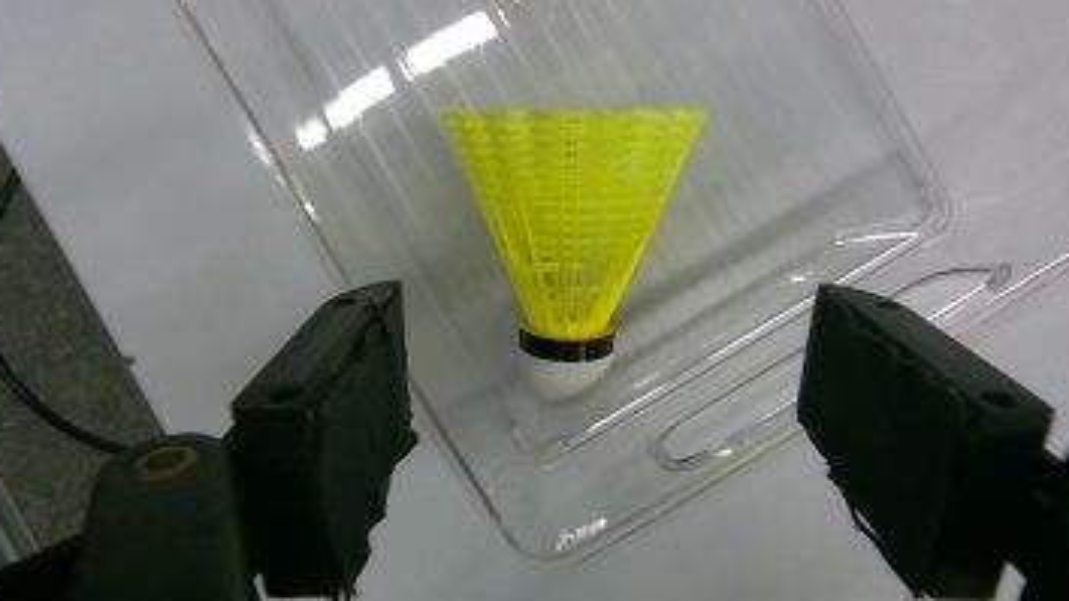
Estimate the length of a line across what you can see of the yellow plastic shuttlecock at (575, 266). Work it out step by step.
Physical size ≈ 7.3 cm
Endpoints: (575, 110), (575, 391)
Size in pixels = 391 − 110 = 281 px
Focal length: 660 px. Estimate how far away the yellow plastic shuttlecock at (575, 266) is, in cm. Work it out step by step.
Depth = focal length × physical size / size in pixels = 660 × 7.3 / 281 = 17.1 cm
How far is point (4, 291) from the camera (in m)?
0.82
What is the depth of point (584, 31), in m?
0.19
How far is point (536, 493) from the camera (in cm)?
19.9
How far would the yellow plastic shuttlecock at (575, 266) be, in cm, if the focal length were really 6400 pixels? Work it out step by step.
Depth = focal length × physical size / size in pixels = 6400 × 7.3 / 281 = 166.3 cm
